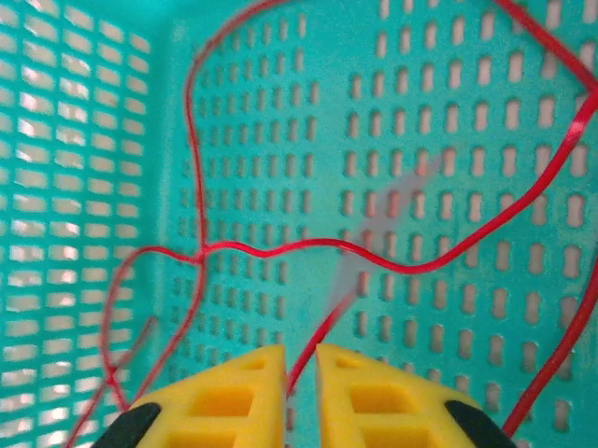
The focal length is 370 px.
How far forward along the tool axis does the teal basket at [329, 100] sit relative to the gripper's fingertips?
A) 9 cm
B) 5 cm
A
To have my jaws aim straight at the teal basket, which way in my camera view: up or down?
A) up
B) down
A
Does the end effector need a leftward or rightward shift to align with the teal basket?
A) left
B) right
B
